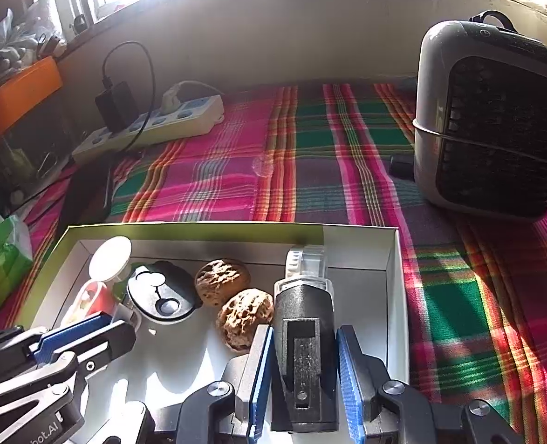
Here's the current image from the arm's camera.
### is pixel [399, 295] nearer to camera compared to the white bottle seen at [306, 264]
Yes.

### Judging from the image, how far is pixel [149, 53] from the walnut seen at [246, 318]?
Around 0.487 metres.

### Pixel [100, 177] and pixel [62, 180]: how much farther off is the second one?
The gap is 0.073 metres.

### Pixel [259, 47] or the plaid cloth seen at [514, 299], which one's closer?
The closer one is the plaid cloth seen at [514, 299].

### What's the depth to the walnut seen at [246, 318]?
Roughly 0.126 metres from the viewpoint.

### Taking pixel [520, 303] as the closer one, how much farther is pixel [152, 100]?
It's 0.336 metres deeper.

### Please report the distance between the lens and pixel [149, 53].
Estimated at 0.404 metres.

